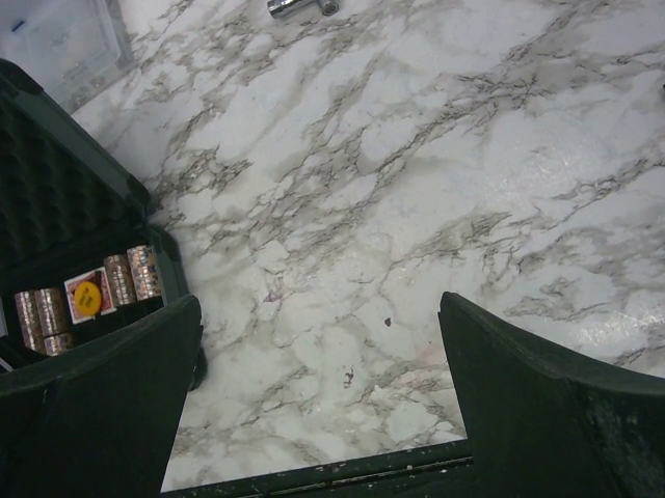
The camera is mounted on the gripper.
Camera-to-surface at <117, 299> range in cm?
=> 53.9 cm
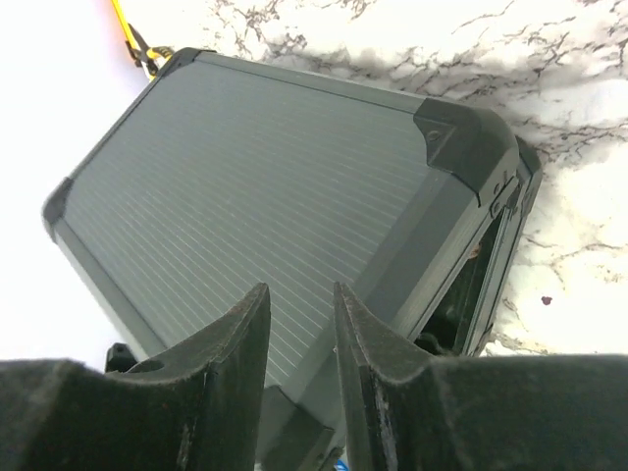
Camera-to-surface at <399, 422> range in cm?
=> 4.1 cm
